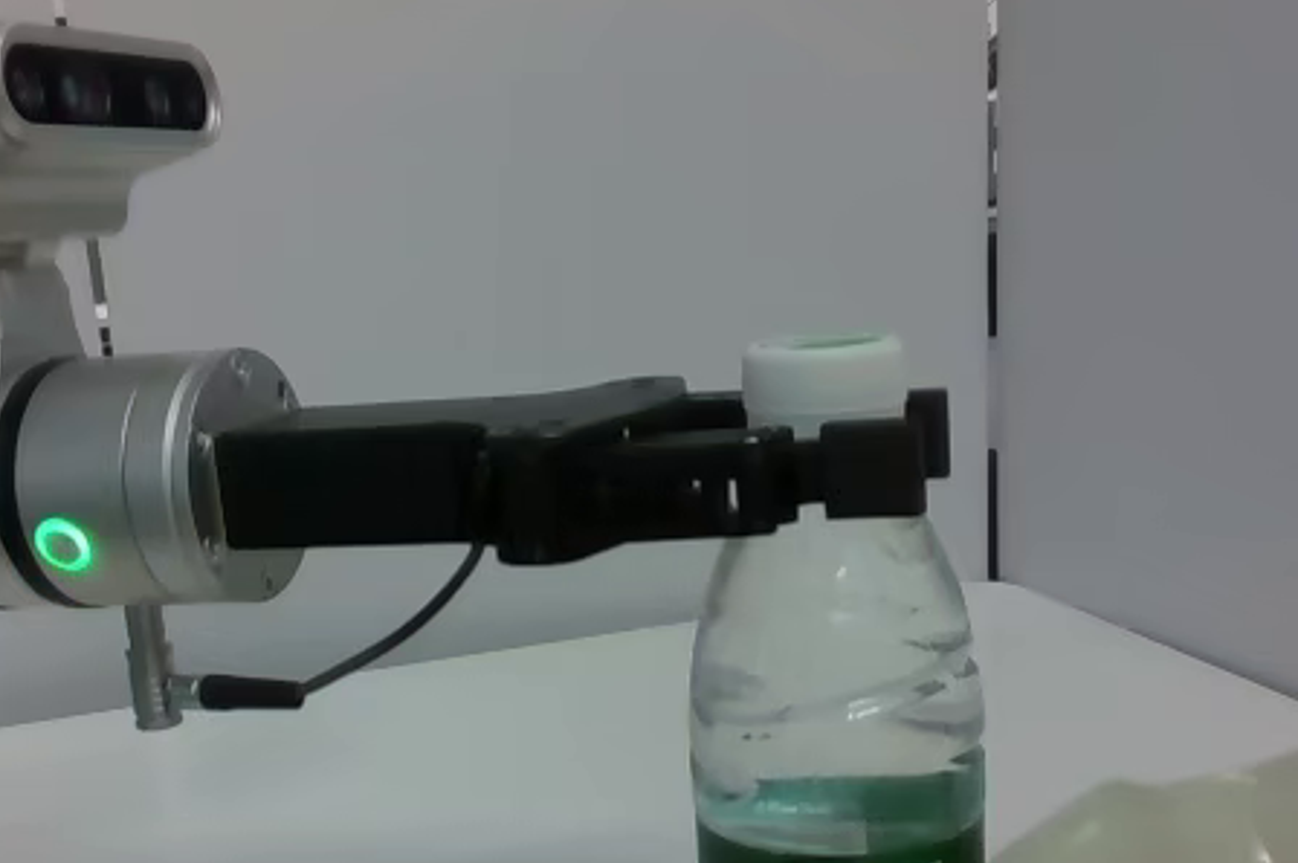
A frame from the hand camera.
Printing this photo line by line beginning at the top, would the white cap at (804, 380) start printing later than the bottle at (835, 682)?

no

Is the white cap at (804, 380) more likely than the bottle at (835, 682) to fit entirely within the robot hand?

yes

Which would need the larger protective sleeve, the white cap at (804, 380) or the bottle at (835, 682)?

the bottle

